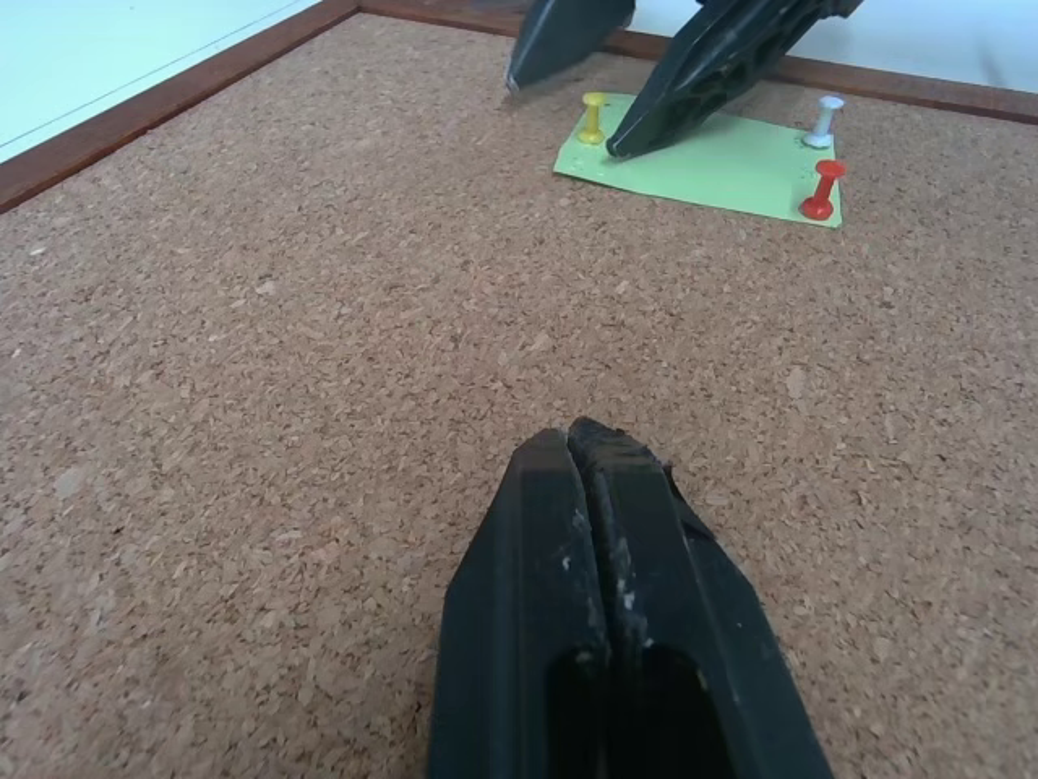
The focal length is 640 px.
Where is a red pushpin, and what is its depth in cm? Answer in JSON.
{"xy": [816, 206], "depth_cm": 15.8}
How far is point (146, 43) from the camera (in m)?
0.26
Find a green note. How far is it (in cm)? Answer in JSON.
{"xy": [748, 166], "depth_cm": 17.7}
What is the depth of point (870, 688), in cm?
8.5
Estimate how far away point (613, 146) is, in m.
0.17
